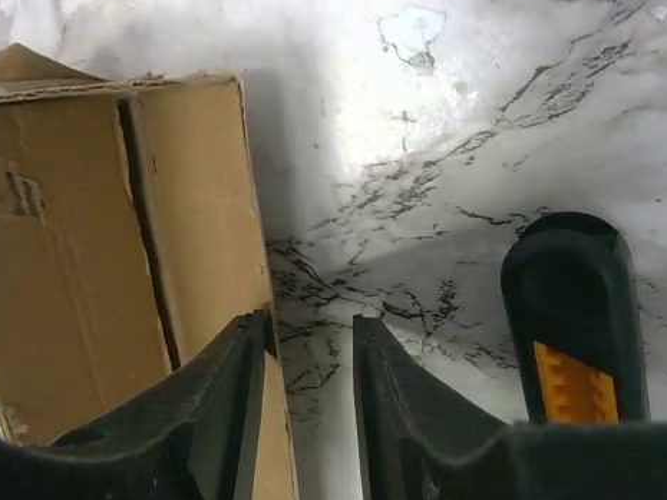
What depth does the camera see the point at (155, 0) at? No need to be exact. The range from the camera to the point at (155, 0) is 6 inches.
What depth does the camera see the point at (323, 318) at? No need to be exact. The range from the camera to the point at (323, 318) is 7 inches.
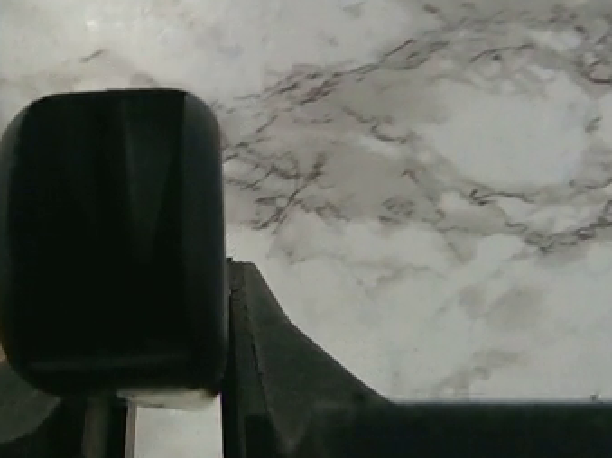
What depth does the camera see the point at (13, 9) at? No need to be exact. The range from the camera to the point at (13, 9) is 8 inches.
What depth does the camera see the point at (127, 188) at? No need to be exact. The range from the camera to the point at (127, 188) is 3 inches.
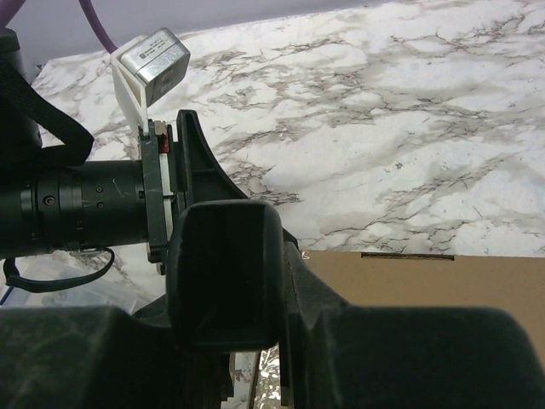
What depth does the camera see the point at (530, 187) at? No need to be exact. The range from the camera to the point at (530, 187) is 11 inches.
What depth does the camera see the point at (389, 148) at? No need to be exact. The range from the camera to the point at (389, 148) is 14 inches.
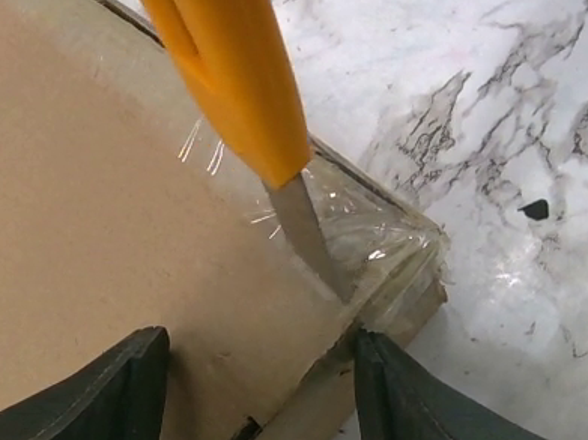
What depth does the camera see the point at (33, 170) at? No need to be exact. The range from the camera to the point at (33, 170) is 7 inches.
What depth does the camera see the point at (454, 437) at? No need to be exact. The range from the camera to the point at (454, 437) is 3 inches.
